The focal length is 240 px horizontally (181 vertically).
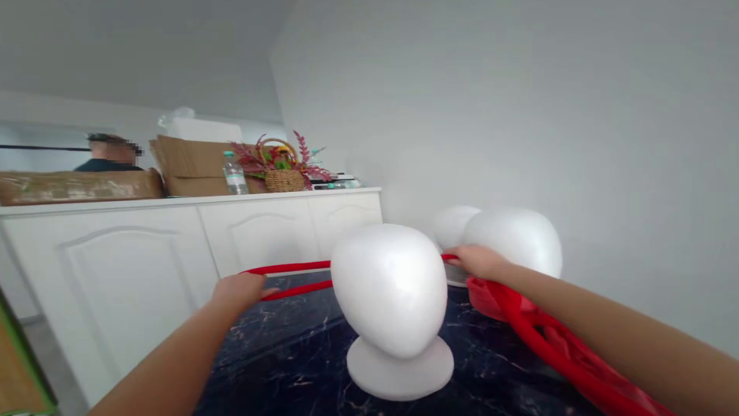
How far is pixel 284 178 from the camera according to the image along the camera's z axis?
98.1 cm

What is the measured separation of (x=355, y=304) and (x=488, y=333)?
310 millimetres

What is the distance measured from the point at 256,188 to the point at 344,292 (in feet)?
2.86

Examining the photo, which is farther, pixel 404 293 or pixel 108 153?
pixel 108 153

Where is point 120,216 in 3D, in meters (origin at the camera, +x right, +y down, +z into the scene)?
(-0.726, 0.034, 0.712)

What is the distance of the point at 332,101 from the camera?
1.50 meters

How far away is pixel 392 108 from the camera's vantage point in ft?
4.00

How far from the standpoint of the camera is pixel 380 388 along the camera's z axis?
28.6 cm

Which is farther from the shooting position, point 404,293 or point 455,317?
point 455,317

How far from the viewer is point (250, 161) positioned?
1018 millimetres

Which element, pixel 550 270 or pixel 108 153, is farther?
pixel 108 153

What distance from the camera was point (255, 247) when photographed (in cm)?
91.4

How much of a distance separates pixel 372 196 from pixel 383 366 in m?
1.00

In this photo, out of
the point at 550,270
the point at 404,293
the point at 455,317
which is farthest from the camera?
the point at 455,317

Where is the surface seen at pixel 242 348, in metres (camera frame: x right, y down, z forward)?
(-0.247, 0.362, 0.431)

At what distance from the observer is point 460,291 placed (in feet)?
2.06

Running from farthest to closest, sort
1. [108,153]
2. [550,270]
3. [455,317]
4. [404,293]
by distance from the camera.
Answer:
[108,153], [455,317], [550,270], [404,293]

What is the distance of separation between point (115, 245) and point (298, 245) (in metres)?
0.54

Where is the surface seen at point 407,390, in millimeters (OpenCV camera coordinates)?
(49, 314, 278)

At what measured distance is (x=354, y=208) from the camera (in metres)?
1.16

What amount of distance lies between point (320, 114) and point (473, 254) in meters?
1.52

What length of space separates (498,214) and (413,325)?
0.36 meters

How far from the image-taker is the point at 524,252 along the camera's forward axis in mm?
443
